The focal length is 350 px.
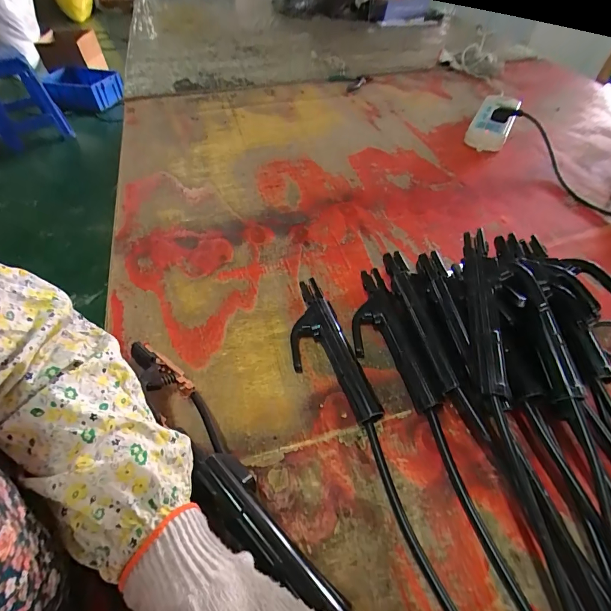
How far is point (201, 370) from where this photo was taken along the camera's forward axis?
397mm

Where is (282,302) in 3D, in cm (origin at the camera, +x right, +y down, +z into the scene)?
(-3.0, -0.4, 45.8)

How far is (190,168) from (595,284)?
68.3 centimetres

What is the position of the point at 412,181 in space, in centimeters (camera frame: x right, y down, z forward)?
(19.6, -22.5, 63.4)

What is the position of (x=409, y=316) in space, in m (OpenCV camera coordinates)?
(0.122, 0.012, 0.408)

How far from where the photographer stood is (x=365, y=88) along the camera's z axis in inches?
36.87

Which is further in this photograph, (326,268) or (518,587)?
(326,268)

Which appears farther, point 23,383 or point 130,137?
point 130,137

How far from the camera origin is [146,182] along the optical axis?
613 mm

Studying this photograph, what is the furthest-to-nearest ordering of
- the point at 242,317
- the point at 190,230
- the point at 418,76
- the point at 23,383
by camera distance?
the point at 418,76 → the point at 190,230 → the point at 242,317 → the point at 23,383

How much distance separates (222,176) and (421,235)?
14.30 inches

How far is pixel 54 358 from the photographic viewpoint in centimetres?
26.3

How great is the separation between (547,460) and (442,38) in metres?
1.557

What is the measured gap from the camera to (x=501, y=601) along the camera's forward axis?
27.9cm

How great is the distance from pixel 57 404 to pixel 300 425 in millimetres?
215

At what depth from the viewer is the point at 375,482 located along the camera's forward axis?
0.331m

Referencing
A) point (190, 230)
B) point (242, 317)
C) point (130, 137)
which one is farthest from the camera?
point (130, 137)

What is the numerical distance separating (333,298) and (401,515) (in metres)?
0.258

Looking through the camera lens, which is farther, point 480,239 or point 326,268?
point 326,268

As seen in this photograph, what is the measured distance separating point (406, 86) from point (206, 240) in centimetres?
82.8

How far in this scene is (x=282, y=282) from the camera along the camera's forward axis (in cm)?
48.3

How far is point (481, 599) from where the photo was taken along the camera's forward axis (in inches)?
10.99

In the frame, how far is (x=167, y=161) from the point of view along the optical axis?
0.672 m
